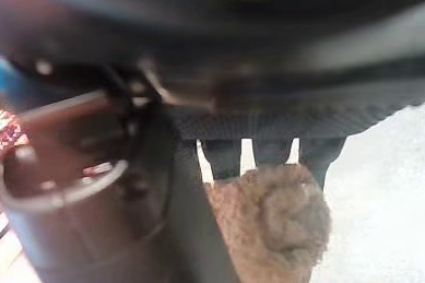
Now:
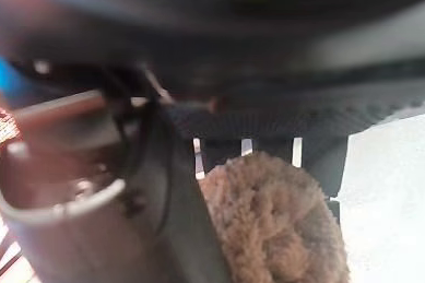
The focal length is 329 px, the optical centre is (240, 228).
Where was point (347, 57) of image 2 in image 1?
on the gripper
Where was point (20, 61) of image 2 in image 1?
on the gripper
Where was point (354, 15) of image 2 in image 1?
on the gripper
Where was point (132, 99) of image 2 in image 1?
on the gripper
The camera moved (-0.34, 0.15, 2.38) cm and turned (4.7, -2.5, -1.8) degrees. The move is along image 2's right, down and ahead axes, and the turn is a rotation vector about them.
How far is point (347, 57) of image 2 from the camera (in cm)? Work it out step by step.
Same point in image 1: it moves with the camera, so can't triangulate
Depth: about 4.7 cm
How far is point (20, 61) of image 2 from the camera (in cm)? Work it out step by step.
Same point in image 1: it moves with the camera, so can't triangulate
Depth: about 4.7 cm
